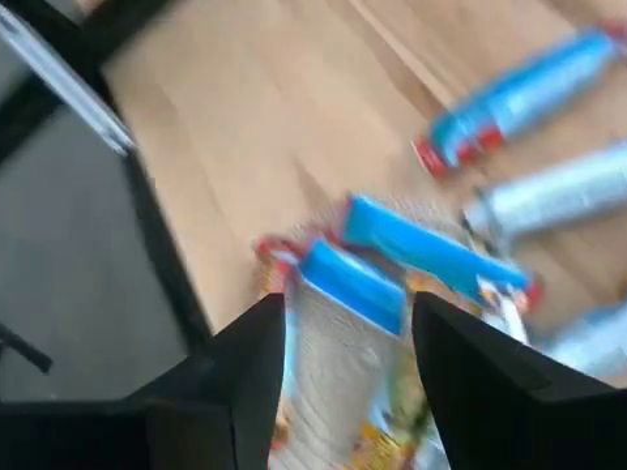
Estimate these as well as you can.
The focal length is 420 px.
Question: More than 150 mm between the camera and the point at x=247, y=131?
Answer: yes

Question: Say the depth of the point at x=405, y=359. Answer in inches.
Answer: around 8.8 in

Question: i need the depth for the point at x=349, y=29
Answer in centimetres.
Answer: around 33.2 cm

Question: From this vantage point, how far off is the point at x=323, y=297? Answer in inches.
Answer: around 11.0 in

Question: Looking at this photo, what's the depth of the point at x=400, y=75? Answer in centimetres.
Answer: around 30.4 cm

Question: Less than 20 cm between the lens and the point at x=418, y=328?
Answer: yes

